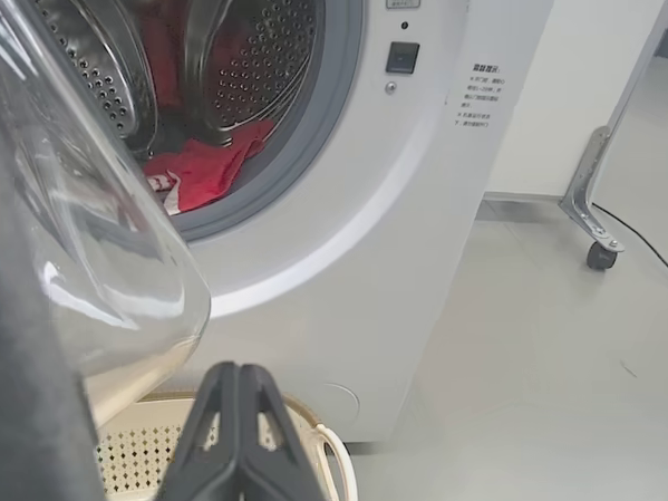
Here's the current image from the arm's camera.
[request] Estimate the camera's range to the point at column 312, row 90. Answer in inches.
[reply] 15.7 inches.
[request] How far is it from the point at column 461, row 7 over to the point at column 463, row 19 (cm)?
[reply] 0.8 centimeters.
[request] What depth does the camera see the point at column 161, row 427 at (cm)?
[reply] 50.4 centimeters.
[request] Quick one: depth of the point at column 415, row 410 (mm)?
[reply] 788 millimeters.
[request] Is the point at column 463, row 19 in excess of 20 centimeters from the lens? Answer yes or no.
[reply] Yes.
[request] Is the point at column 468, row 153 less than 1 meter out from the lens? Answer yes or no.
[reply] Yes.
